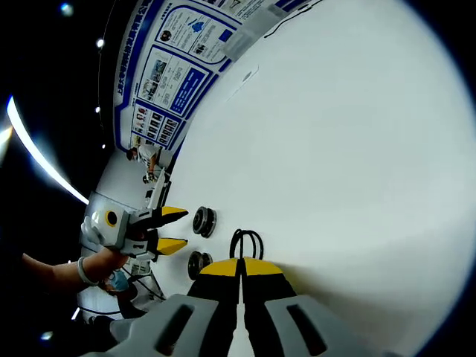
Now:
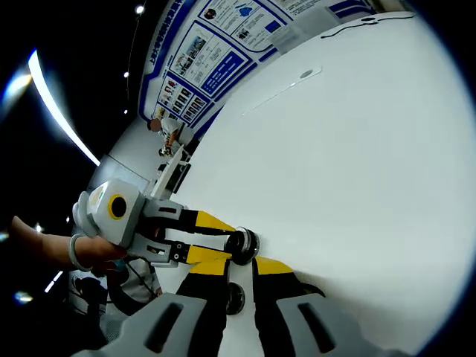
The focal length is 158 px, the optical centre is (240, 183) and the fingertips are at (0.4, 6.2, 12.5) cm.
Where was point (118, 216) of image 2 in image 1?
[113, 223]
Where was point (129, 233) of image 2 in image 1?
[121, 237]
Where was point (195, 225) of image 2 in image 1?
[162, 216]
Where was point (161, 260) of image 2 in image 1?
[142, 252]
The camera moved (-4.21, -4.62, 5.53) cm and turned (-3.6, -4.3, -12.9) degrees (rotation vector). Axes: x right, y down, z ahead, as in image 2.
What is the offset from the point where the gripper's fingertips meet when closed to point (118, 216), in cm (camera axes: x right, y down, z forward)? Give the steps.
Same point in image 1: (113, 223)
Lens distortion: too large to triangulate
Estimated depth ≈ 13.1 cm
Right of the camera ≈ -13.3 cm
Down from the camera ≈ 3.5 cm
Offset = (right, down, depth) − fingertips = (-13.3, 3.5, 13.1) − (0.4, 6.2, 12.5) = (-13.7, -2.7, 0.6) cm
Is that point where the fingertips would close? no
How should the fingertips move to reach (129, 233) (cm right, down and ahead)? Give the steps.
Same point in image 1: (121, 237)
Lens distortion: too large to triangulate
Estimated depth ≈ 14.5 cm
Right of the camera ≈ -13.2 cm
Down from the camera ≈ 5.8 cm
Offset = (right, down, depth) − fingertips = (-13.2, 5.8, 14.5) − (0.4, 6.2, 12.5) = (-13.6, -0.4, 2.0) cm
Is that point where the fingertips would close? no
